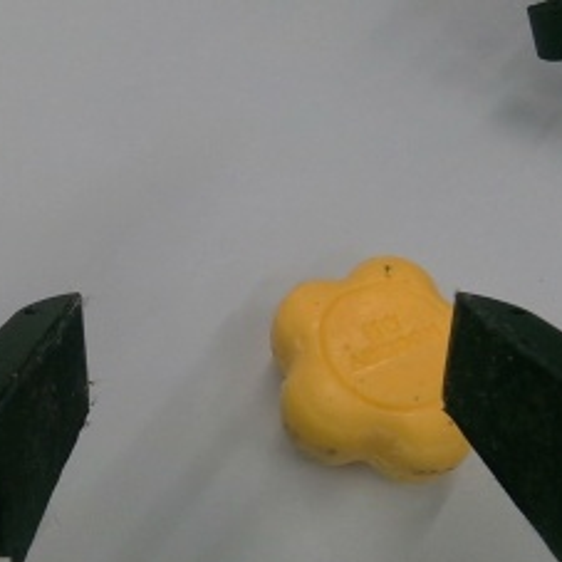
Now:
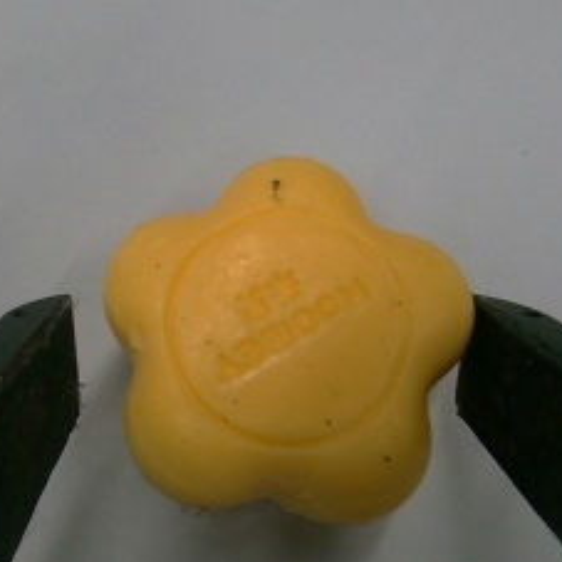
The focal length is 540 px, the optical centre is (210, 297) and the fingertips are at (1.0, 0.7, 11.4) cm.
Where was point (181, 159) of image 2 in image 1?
[309, 258]
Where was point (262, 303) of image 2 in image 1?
[378, 330]
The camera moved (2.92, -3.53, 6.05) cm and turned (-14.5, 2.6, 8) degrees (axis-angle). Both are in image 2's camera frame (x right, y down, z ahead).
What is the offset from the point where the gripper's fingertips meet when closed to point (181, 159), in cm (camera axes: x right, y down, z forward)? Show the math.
In image 1: (309, 258)
Lens distortion: small
With the camera's turn undone = (309, 258) rotated by (14.5, -2.6, -8) degrees = (272, 103)
Disparity in x = 272 - 181 = 91 px
Pixels from centre = 272 - 210 = 62 px
Depth = (focal length × move right - pixels from centre × move ahead) / disparity = (540 × 2.92 - 62 × 6.05) / 91 = (1576.8 - 375.1) / 91 = 1201.7 / 91 = 13.2 cm
Right of the camera = (x - centre x) × depth / focal length = (181 - 210) × 13.2 / 540 = -0.7 cm
Down from the camera = (y - centre y) × depth / focal length = (159 - 297) × 13.2 / 540 = -3.4 cm
From the fingertips = (right, down, depth) - fingertips = (-0.7, -3.4, 13.2) - (1.0, 0.7, 11.4) = (-1.7, -4.1, 1.8) cm
Between the fingers? no
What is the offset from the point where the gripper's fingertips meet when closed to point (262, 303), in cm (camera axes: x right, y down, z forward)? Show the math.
In image 1: (378, 330)
Lens distortion: small
With the camera's turn undone = (378, 330) rotated by (14.5, -2.6, -8) degrees = (348, 170)
Disparity in y = 170 - 303 = -133 px
Pixels from centre = 170 - 297 = -127 px
Depth = (focal length × move down - pixels from centre × move ahead) / disparity = (540 × (-3.53) - (-127) × 6.05) / (-133) = (-1906.2 - (-768.35)) / (-133) = -1137.85 / (-133) = 8.6 cm
Right of the camera = (x - centre x) × depth / focal length = (262 - 210) × 8.6 / 540 = 0.8 cm
Down from the camera = (y - centre y) × depth / focal length = (303 - 297) × 8.6 / 540 = 0.1 cm
From the fingertips = (right, down, depth) - fingertips = (0.8, 0.1, 8.6) - (1.0, 0.7, 11.4) = (-0.2, -0.6, -2.8) cm
Between the fingers? maybe
